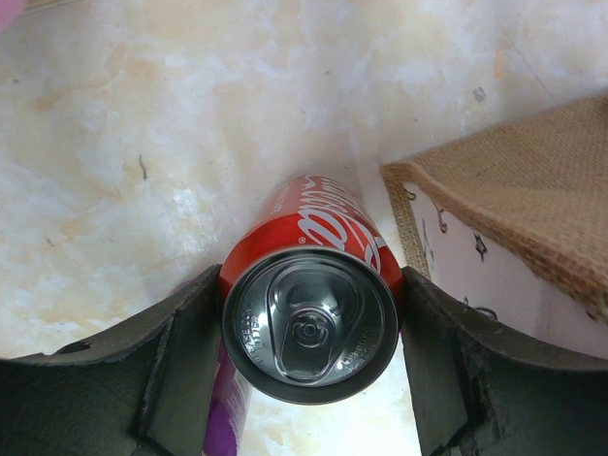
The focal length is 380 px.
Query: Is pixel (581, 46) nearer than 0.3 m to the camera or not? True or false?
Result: true
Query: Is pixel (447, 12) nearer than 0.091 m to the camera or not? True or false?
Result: false
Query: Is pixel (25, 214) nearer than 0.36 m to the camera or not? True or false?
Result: true
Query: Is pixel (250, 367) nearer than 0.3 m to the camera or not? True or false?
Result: true
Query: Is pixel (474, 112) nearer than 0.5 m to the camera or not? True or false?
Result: true
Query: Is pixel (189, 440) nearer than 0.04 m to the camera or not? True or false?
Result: false
